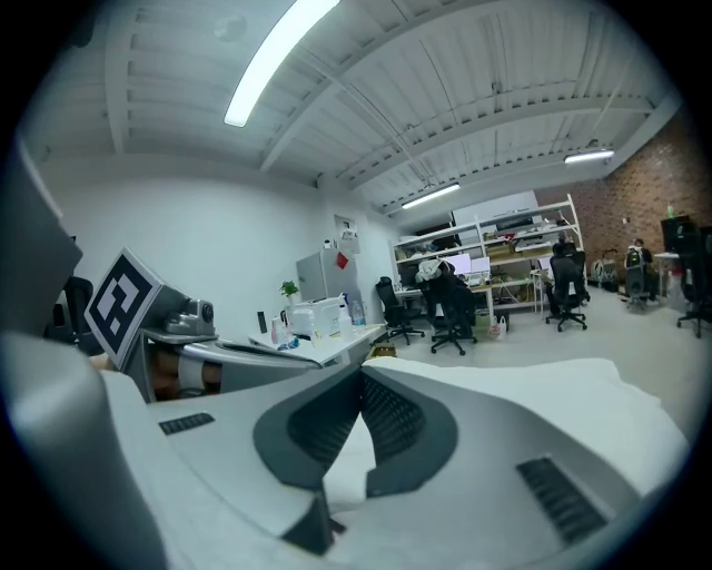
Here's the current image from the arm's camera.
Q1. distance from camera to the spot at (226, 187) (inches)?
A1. I'd say 55.3 inches.

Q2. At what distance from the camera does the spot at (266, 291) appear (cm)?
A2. Close to 169.0 centimetres.

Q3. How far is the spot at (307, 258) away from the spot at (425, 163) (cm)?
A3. approx 250.8 centimetres

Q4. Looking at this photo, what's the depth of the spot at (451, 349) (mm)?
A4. 1982 millimetres or so.

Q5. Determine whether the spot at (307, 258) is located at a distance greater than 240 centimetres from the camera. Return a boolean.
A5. false

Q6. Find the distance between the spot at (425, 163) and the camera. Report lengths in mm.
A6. Somewhere near 2363 millimetres.

